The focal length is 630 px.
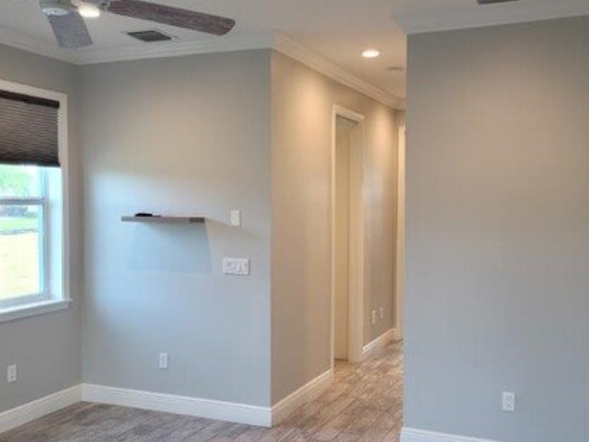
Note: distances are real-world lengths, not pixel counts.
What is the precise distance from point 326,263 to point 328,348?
73cm

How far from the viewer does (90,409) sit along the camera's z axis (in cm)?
471

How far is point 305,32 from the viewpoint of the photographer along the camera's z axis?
4.16m

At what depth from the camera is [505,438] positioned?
3.68 meters

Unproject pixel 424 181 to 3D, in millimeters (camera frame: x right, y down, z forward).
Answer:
(795, -242, 3867)

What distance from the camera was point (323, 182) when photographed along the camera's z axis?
5.11 meters

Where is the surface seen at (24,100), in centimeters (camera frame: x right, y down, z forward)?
(-186, -83, 441)

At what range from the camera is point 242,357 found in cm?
438

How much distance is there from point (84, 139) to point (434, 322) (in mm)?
2927

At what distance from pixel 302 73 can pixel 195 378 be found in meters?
2.36

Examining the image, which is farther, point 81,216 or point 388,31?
point 81,216

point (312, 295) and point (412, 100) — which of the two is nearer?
point (412, 100)

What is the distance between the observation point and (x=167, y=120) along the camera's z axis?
4.58m

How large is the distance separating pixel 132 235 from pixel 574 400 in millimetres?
3155

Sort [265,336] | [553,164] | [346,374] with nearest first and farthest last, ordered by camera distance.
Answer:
[553,164] < [265,336] < [346,374]

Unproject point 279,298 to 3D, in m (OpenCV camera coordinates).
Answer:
(-0.11, 0.54, 4.40)

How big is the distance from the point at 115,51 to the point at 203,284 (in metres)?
1.81

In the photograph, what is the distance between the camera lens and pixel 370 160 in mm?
6093

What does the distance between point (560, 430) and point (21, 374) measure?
11.5ft

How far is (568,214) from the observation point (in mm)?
3505

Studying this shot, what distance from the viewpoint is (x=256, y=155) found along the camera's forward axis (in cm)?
430

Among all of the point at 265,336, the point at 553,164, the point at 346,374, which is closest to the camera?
the point at 553,164

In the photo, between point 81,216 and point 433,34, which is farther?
point 81,216
